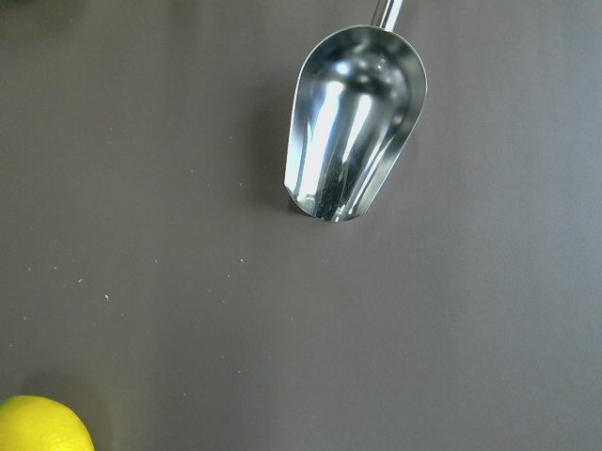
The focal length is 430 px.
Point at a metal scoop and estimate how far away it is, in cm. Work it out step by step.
Location: (360, 93)
Opposite edges: (297, 84), (411, 129)
Apparent size = √((411 − 297)² + (129 − 84)²) = 123 px
Physical size ≈ 9.3 cm
Distance from the camera = focal length × physical size / apparent size = 430 × 9.3 / 123 = 32.5 cm
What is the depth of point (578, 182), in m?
0.35
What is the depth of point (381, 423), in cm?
32.6
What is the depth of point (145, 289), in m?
0.35
